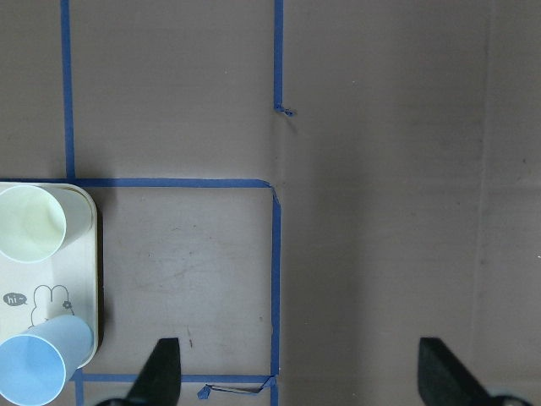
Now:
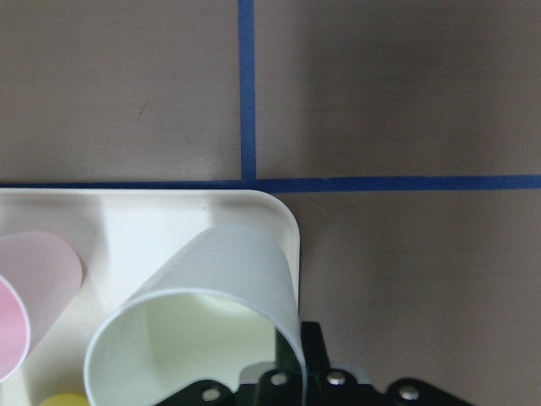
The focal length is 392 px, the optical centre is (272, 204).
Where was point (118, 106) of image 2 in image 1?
out of view
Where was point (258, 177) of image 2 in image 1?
[76, 177]
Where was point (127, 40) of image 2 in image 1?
[2, 98]
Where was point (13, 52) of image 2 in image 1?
out of view
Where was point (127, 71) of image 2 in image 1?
[1, 115]
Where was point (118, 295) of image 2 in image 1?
out of view
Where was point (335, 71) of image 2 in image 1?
[118, 117]
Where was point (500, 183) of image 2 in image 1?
[219, 183]
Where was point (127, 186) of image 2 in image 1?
[0, 180]
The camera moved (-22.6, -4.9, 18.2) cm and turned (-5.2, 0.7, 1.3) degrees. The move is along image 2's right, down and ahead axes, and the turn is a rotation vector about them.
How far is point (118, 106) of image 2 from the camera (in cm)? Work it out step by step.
In image 1: out of view, so can't triangulate
Depth by eye ≈ 25.7 cm
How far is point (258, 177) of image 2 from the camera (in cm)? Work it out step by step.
In image 1: (76, 177)
Lens distortion: small
Corrected for the turn = (76, 177) rotated by (5.2, -0.7, -1.3) degrees = (67, 145)
Parallax in x = 67 - 258 = -191 px
Pixels from centre = 67 - 272 = -205 px
Depth = (focal length · move right - pixels from centre · move ahead) / parallax = (392 · (-22.6) - (-205) · 18.2) / (-191) = (-8859.2 - (-3731)) / (-191) = -5128.2 / (-191) = 26.8 cm
